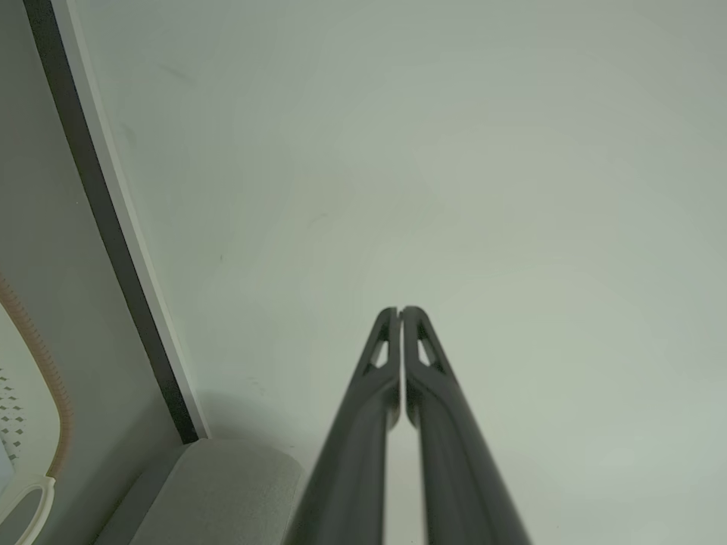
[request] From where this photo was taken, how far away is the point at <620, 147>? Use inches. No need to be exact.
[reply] 21 inches.
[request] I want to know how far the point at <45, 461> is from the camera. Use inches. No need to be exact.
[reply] 15 inches.
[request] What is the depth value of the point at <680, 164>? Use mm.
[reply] 521 millimetres.
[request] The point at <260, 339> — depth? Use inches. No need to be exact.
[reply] 29 inches.
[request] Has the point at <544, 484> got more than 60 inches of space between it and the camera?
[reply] No.
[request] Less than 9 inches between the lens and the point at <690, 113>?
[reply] No.
